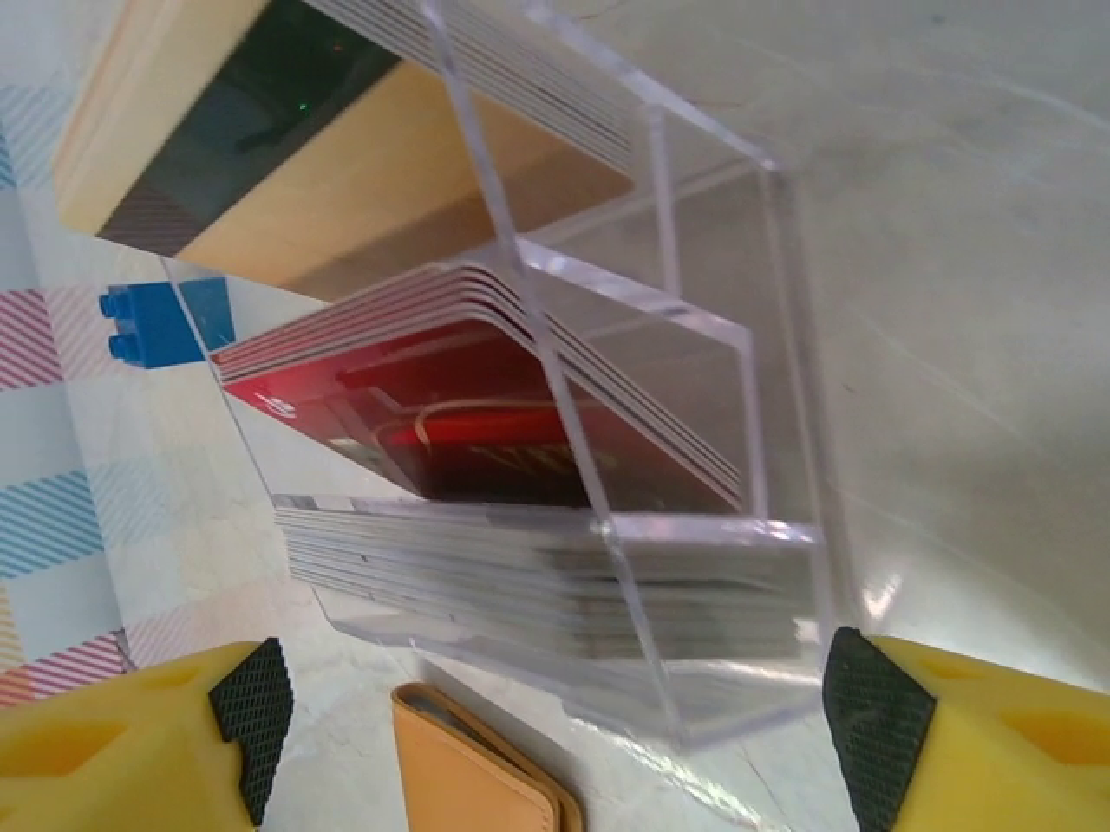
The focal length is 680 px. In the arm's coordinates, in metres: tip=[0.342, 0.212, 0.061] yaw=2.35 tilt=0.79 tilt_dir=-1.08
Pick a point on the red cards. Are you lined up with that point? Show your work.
Red cards: at (462, 408)
Where the gripper would land, going straight down: (557, 675)
Offset right in the picture ≈ -0.016 m
Offset up in the picture ≈ 0.035 m
Picture right, in the arm's axes = (cos(yaw), sin(yaw)) = (cos(2.35), sin(2.35)) = (-0.703, 0.711)
Picture up, in the arm's axes = (-sin(yaw), cos(yaw)) = (-0.711, -0.703)
Move = offset right · picture right + offset up · picture up = -0.016 · (-0.703, 0.711) + 0.035 · (-0.711, -0.703) = (-0.014, -0.036) m
Target = tip + move = (0.342, 0.212) + (-0.014, -0.036) = (0.328, 0.176) m
Distance to move = √((-0.014)² + (-0.036)²) = 0.039 m
Lined up (within 0.02 m)? 0.039 ≥ 0.02, so no
